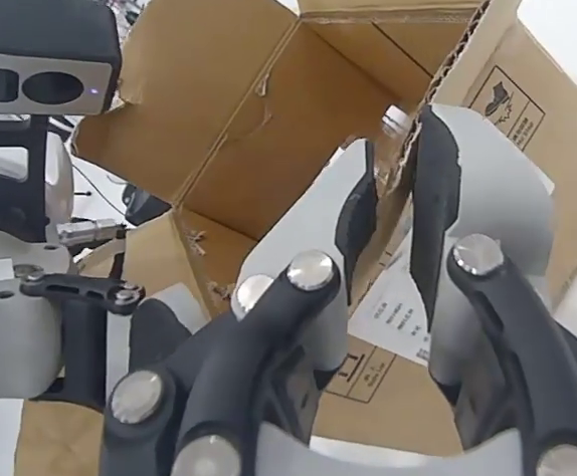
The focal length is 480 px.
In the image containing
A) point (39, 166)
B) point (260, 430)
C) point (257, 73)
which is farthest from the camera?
point (257, 73)

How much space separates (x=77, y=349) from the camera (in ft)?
0.636

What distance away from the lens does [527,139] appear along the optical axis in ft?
0.746

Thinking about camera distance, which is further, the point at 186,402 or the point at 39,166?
the point at 39,166

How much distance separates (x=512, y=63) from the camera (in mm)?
208

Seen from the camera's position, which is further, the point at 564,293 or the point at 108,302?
the point at 564,293

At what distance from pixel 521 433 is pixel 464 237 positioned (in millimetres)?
34

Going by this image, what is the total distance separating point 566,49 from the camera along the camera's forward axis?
359 mm

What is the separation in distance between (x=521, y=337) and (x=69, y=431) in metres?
0.271

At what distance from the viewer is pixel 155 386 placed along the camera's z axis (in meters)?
0.079

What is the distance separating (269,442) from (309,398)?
2.1cm

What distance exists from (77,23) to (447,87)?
0.128m

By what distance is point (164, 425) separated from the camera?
0.074 metres

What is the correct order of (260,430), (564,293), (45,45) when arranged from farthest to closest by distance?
(564,293) > (45,45) > (260,430)

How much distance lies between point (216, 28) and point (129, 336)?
12.93 inches

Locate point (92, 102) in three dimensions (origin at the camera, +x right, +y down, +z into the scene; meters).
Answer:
(-0.071, -0.049, 0.188)

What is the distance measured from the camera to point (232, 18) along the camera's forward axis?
42.7 centimetres

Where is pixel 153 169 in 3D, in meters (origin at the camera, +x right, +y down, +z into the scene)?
(-0.118, -0.060, 0.452)

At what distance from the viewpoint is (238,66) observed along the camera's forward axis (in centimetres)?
44.0

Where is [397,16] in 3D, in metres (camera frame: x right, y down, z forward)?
(0.068, -0.148, 0.305)

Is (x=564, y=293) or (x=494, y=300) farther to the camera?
(x=564, y=293)

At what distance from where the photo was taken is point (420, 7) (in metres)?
0.277
